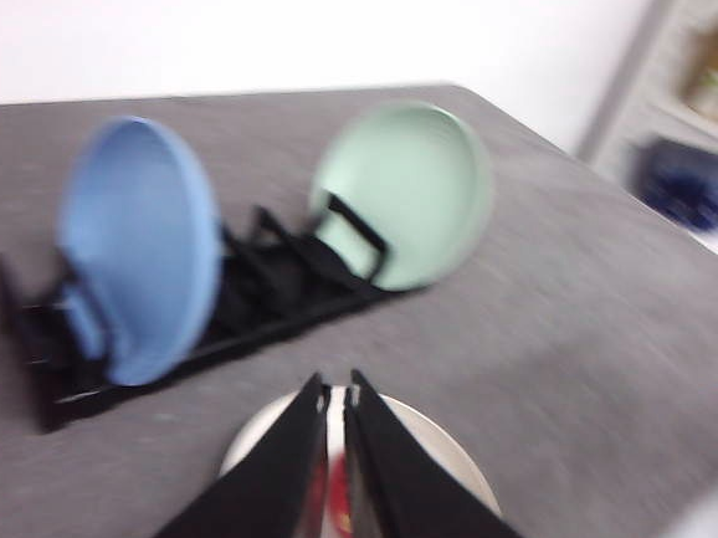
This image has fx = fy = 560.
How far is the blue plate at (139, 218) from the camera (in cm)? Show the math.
Physical size ≈ 19.7 cm
Edges: (130, 119), (149, 381)
Apparent size = √((149 − 130)² + (381 − 119)²) = 263 px
Distance from the camera = focal length × physical size ÷ apparent size = 560 × 19.7 ÷ 263 = 41.9 cm
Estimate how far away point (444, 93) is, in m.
1.140
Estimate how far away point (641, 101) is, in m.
1.561
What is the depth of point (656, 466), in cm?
51.7
